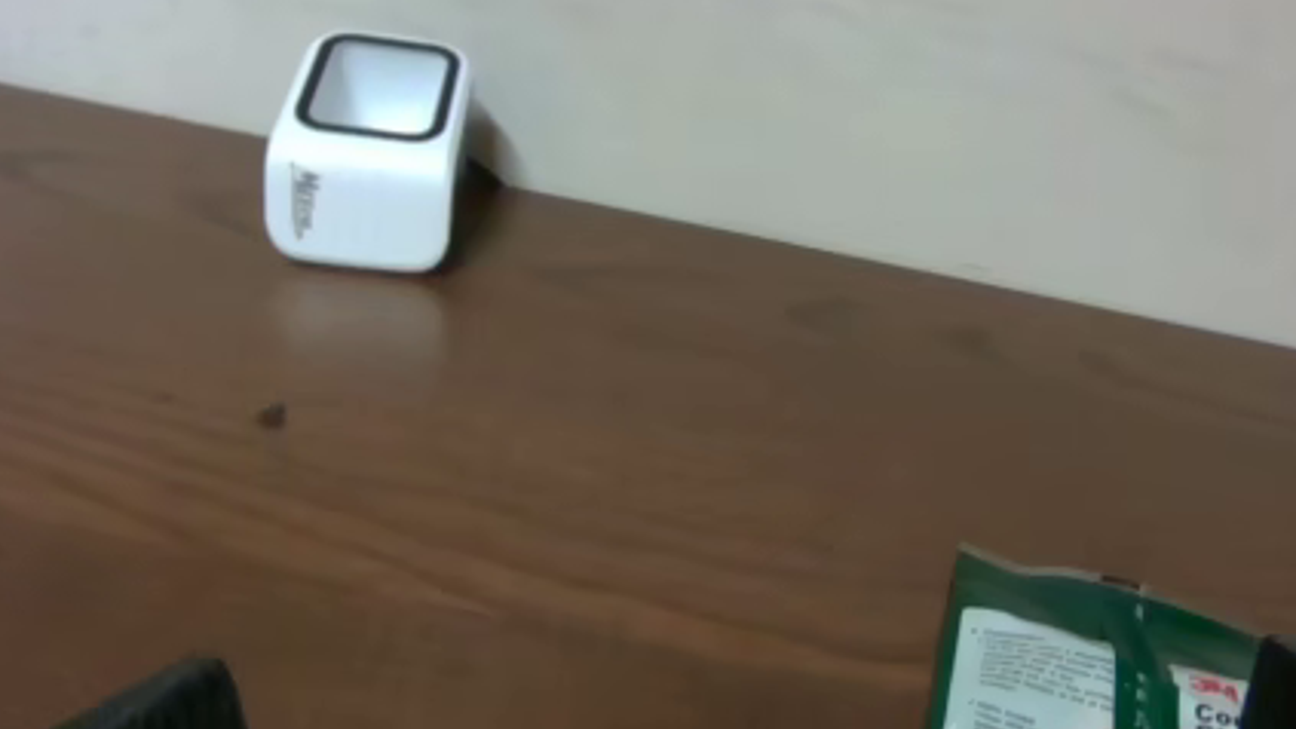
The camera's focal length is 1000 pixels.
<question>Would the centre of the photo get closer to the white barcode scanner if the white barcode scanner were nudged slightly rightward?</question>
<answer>yes</answer>
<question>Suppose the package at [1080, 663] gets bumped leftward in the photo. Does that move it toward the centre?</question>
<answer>yes</answer>
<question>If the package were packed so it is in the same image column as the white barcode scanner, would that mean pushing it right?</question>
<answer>no</answer>
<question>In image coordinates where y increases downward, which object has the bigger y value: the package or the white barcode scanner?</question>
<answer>the package</answer>
